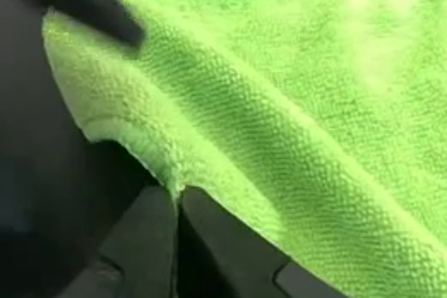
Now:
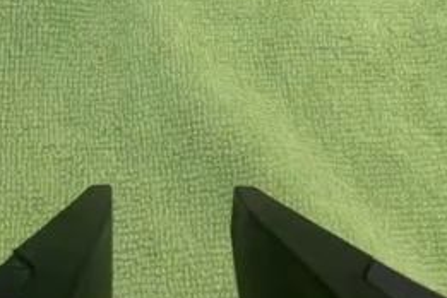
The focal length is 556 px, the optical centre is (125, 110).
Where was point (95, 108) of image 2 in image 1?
hidden
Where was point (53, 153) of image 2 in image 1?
hidden
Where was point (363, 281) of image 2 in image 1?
on the gripper
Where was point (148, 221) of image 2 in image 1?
out of view
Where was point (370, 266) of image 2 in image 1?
on the gripper
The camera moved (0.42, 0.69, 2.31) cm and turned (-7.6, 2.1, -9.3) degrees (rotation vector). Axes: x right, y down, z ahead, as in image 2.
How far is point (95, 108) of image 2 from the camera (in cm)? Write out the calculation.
In image 1: hidden, so can't triangulate
Depth by eye ≈ 17.3 cm
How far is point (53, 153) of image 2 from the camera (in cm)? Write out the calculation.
In image 1: hidden, so can't triangulate
Depth by eye ≈ 16.8 cm
